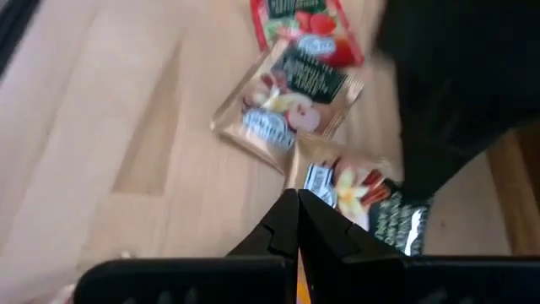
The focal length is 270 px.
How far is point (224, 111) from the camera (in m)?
0.17
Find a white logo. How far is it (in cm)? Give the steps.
Position in the image: (315, 45)
Edges: (298, 45), (335, 45)
Apparent span = 335 - 298 = 37 px
Real span ≈ 2.5 cm
Distance from the camera = focal length · real span / apparent span = 270 · 2.5 / 37 = 18.2 cm
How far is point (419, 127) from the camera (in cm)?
11.3
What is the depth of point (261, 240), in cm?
6.4
